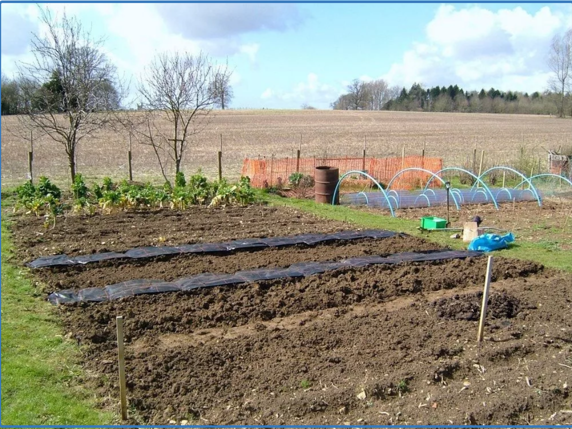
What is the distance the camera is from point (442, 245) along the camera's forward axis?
8678 millimetres

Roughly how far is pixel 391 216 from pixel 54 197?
761cm

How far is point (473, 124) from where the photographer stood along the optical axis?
52865 millimetres

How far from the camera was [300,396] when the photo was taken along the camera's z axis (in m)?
3.93

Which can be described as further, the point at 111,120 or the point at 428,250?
the point at 111,120

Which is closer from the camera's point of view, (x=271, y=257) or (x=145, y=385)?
(x=145, y=385)

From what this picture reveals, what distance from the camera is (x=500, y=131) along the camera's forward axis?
44.1 metres

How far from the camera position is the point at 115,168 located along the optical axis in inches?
760

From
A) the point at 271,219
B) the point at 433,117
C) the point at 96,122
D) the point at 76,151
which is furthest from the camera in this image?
the point at 433,117

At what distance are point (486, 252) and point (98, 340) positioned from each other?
6263mm

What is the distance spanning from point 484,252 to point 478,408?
193 inches

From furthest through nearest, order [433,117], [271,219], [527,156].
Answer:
[433,117]
[527,156]
[271,219]

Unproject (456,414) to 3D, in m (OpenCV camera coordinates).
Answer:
(1.28, 1.50, 3.75)

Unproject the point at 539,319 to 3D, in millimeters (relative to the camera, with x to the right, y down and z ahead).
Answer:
(2794, 1161, 5506)

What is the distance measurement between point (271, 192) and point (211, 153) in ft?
41.8

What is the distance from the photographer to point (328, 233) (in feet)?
30.3

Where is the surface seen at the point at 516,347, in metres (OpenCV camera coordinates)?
(2.23, 1.28, 4.82)

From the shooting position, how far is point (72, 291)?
6.20 meters

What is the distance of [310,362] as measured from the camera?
4.51 meters

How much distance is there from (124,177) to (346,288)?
1240 centimetres

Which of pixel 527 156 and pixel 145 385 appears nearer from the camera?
pixel 145 385

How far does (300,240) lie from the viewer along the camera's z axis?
28.2 feet

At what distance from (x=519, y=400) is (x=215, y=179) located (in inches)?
541
